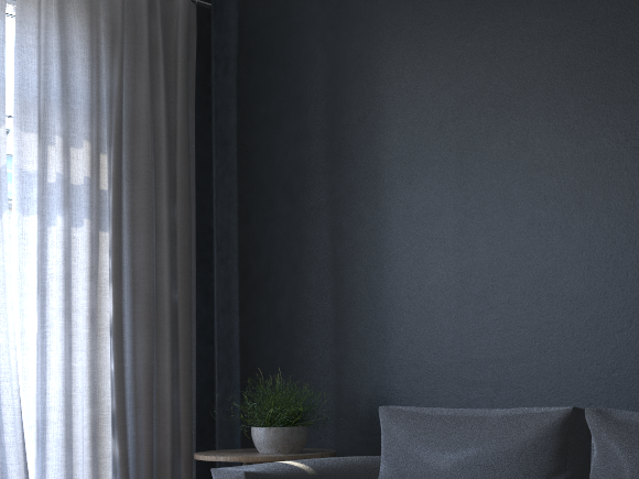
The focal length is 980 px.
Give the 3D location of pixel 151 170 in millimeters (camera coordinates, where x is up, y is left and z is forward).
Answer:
(317, 776, 4548)

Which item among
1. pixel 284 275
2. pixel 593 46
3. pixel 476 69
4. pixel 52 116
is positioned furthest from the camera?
pixel 284 275

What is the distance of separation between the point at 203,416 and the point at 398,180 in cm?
161

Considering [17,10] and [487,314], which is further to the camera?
[17,10]

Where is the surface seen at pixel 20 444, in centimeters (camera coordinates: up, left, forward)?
(-84, 122, 393)

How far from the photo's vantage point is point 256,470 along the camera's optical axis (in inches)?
132

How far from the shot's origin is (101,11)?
4.49 metres

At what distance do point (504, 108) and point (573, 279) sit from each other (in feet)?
2.40

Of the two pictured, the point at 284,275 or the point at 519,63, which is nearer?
the point at 519,63

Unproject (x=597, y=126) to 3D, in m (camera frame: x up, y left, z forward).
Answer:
(0.39, -0.97, 3.47)

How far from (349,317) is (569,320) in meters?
1.10

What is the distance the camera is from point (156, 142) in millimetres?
4631

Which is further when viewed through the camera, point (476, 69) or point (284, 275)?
point (284, 275)

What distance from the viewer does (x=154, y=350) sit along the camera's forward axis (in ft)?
14.7

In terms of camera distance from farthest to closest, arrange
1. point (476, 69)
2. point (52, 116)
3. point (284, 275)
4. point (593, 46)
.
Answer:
point (284, 275) > point (52, 116) > point (476, 69) > point (593, 46)

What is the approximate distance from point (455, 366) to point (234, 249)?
4.99ft

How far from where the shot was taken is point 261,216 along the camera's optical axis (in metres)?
4.77

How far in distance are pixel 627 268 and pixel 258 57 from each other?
2.29 meters

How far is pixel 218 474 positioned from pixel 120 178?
5.25ft

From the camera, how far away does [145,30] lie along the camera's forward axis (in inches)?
183

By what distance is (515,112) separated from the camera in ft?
12.3

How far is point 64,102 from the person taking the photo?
14.2 feet

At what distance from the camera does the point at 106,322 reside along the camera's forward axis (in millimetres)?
4274
